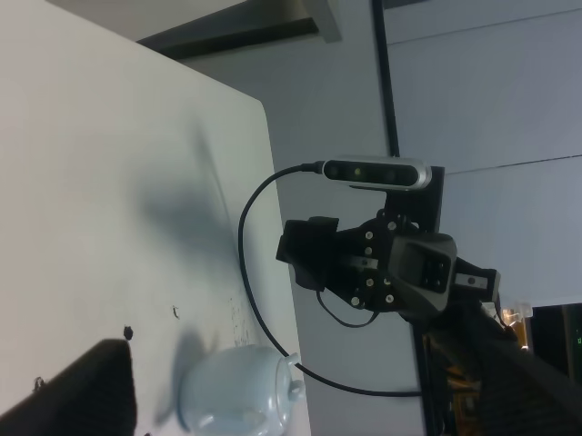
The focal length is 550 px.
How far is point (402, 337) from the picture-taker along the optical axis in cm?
121.8

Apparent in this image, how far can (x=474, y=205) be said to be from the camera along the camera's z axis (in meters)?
1.150

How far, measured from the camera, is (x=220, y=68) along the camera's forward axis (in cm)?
122.9

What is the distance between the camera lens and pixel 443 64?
1143mm

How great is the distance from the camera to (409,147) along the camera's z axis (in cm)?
116.5

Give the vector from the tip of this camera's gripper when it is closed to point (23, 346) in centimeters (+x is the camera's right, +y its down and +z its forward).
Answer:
(-15.0, 3.7, 17.5)

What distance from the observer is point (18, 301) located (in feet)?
0.982

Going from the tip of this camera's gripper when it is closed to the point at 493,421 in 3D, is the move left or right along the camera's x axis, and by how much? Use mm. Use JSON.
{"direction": "right", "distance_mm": 37}

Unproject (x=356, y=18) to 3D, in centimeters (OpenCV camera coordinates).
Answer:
(12.8, -42.7, 116.8)

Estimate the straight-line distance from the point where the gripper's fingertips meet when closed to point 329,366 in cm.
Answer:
117.1

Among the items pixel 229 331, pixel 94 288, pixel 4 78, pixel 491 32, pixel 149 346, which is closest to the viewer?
pixel 4 78

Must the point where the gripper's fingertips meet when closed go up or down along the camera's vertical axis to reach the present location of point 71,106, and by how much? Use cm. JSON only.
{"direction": "up", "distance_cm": 10.7}

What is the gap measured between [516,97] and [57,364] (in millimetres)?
1040

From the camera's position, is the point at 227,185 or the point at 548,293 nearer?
the point at 227,185

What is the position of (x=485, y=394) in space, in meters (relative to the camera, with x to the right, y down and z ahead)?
(0.040, 0.037, 0.119)

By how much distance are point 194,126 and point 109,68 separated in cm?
18.5

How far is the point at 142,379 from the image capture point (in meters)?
0.428

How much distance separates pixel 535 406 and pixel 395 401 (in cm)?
120.6

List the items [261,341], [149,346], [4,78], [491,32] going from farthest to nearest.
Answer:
[491,32] > [261,341] > [149,346] > [4,78]

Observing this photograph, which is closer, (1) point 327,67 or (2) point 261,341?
(2) point 261,341

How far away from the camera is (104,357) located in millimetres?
108

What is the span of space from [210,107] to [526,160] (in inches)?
28.50

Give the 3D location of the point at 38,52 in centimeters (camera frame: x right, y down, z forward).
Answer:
(-15.9, -10.5, 34.4)

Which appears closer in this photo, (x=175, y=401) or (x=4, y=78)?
(x=4, y=78)

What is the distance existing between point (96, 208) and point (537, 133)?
0.973 m

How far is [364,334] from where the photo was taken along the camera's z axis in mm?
1234

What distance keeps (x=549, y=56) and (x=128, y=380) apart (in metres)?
1.176
